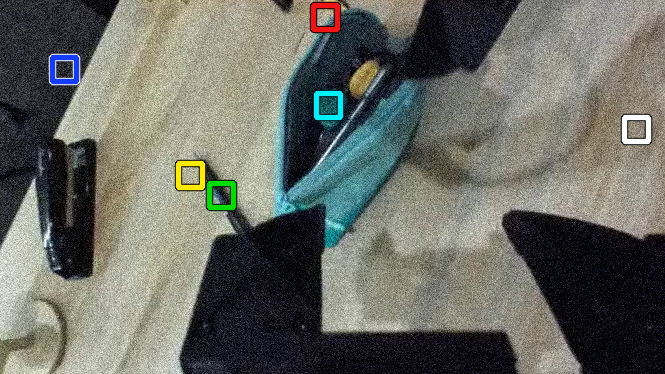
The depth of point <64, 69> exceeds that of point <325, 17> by 1333 millimeters.
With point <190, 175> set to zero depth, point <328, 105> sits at -81 millimeters.
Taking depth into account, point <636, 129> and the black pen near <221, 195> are 408 millimeters apart.
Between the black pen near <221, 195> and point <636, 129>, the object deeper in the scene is the black pen near <221, 195>.
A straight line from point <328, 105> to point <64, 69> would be 1918 millimeters long.
